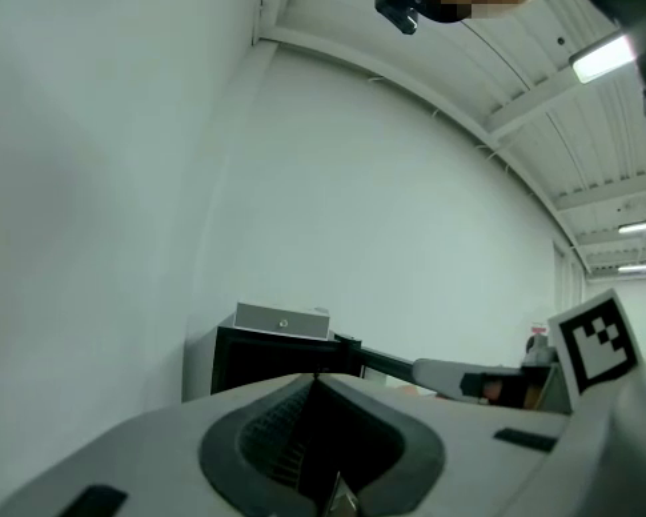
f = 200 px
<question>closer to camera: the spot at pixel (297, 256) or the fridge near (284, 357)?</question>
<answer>The fridge near (284, 357).</answer>
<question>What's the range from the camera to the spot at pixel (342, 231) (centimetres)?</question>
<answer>It's about 100.0cm away.</answer>
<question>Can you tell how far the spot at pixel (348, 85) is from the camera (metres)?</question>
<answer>Roughly 1.204m from the viewpoint.</answer>
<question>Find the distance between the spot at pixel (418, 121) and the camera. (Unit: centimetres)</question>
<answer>Roughly 136.7cm.</answer>
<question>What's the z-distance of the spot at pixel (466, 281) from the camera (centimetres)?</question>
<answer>125.0cm.</answer>
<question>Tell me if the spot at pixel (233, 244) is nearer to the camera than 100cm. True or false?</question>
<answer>True</answer>
